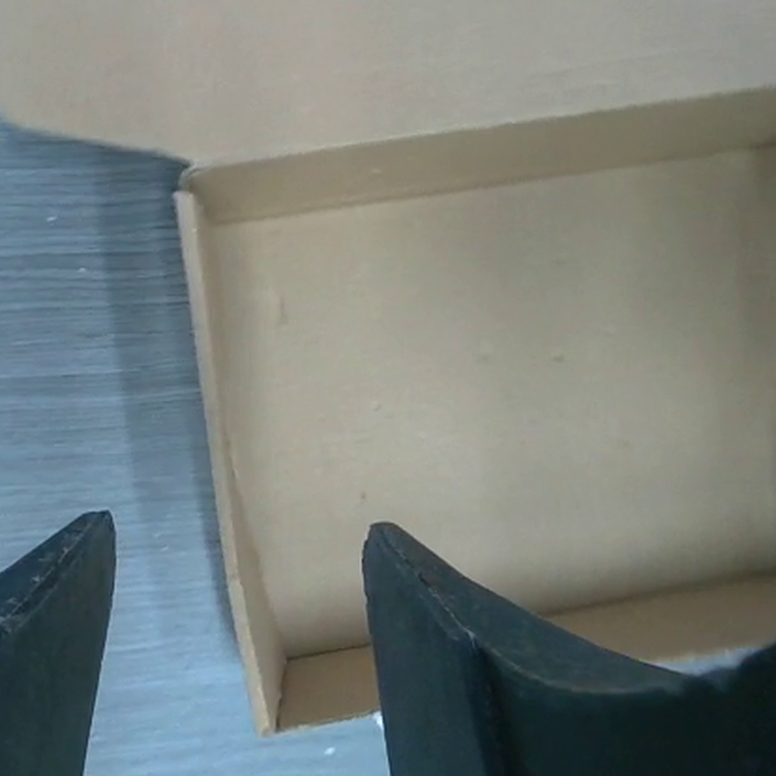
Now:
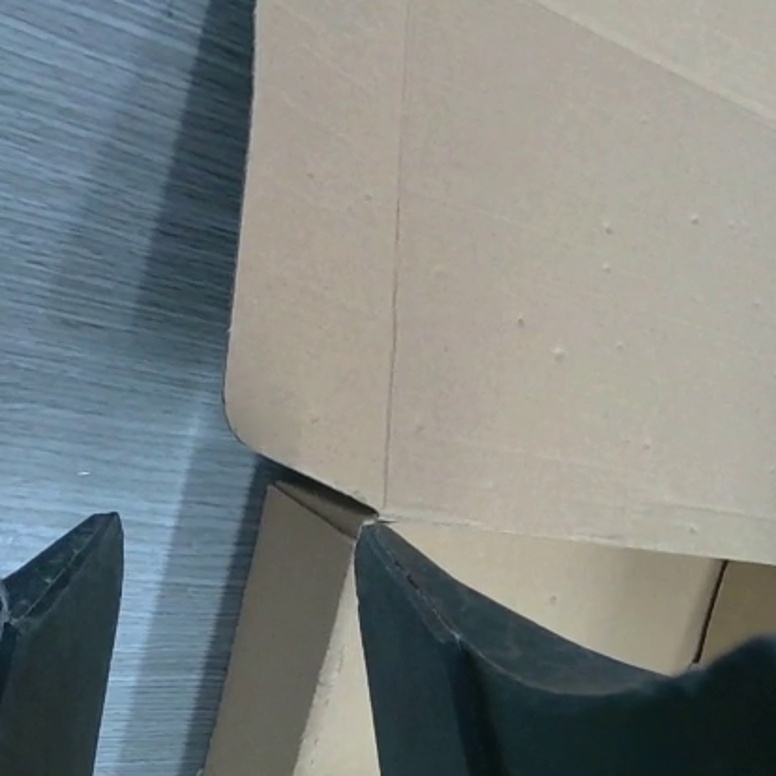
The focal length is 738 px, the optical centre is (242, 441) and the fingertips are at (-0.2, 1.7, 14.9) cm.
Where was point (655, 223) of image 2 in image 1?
out of view
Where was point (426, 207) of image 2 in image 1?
out of view
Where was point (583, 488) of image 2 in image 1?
[427, 84]
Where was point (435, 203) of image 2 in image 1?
out of view
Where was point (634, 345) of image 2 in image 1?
out of view
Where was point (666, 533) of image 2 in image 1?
[563, 98]
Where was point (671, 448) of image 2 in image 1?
[544, 17]
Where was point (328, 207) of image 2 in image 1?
out of view
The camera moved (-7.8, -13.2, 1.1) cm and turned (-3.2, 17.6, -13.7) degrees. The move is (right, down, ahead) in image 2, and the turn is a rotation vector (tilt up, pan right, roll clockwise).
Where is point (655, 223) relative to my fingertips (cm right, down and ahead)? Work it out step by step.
Same point in image 1: out of view, so can't triangulate
Depth ≈ 26.2 cm
Right of the camera ≈ 14.8 cm
Down from the camera ≈ -7.8 cm
From the fingertips = (right, down, depth) - fingertips = (14.8, -7.8, 26.2) - (-0.2, 1.7, 14.9) = (15.0, -9.5, 11.3) cm
Would the fingertips close on that exact spot? no
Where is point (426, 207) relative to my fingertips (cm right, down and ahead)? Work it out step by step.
Same point in image 1: out of view, so can't triangulate
Depth ≈ 21.2 cm
Right of the camera = (x - centre x) · depth / focal length = (426 - 242) · 21.2 / 738 = 5.3 cm
Down from the camera = (y - centre y) · depth / focal length = (207 - 441) · 21.2 / 738 = -6.7 cm
From the fingertips = (right, down, depth) - fingertips = (5.3, -6.7, 21.2) - (-0.2, 1.7, 14.9) = (5.5, -8.4, 6.3) cm
Would the fingertips close on that exact spot? no
